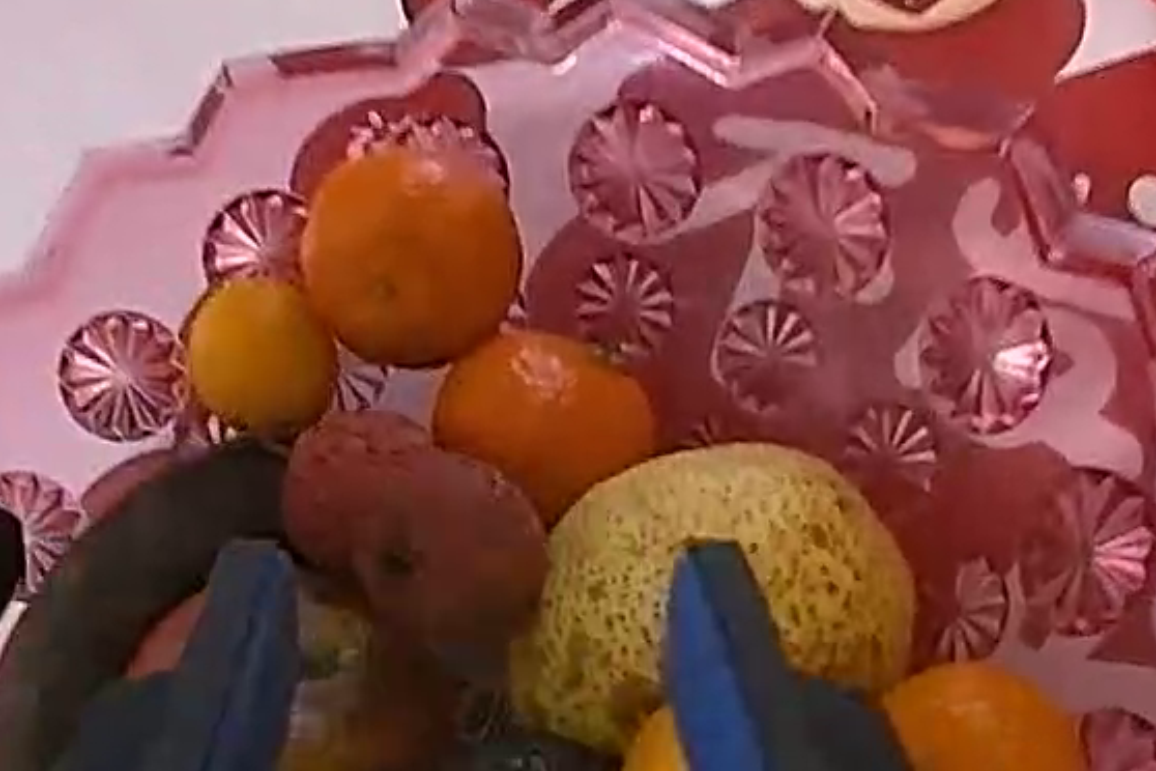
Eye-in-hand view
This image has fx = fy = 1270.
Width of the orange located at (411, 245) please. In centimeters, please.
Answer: Approximately 4.4 centimeters.
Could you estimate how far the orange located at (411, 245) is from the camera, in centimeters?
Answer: Its depth is about 24.8 centimeters.
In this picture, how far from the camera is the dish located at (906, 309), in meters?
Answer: The depth is 0.237 meters.
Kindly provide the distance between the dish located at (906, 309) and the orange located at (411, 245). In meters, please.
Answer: I'd say 0.098 meters.
